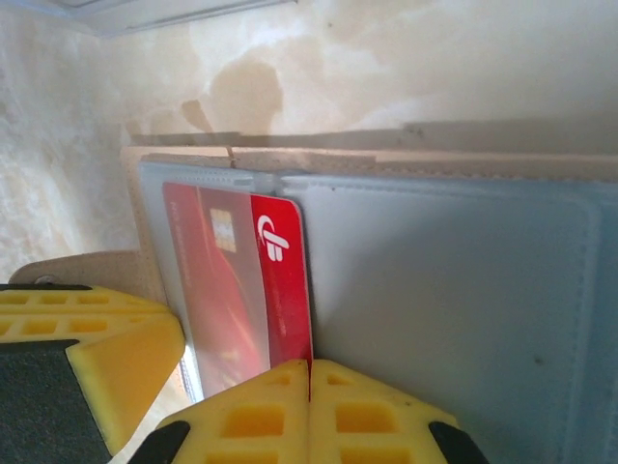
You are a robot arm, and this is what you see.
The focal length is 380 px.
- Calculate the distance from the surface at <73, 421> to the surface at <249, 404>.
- Approximately 2.4 in.
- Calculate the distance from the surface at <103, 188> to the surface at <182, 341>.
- Approximately 3.0 in.
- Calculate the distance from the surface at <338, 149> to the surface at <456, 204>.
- Approximately 1.1 in.
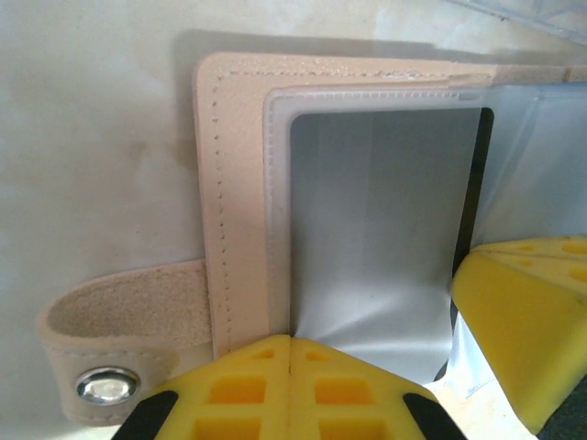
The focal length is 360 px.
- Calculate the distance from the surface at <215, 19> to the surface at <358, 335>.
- Approximately 3.2 in.
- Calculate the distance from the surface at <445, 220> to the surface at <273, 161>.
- Approximately 2.0 in.
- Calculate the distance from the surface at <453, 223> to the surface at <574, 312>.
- Approximately 1.4 in.
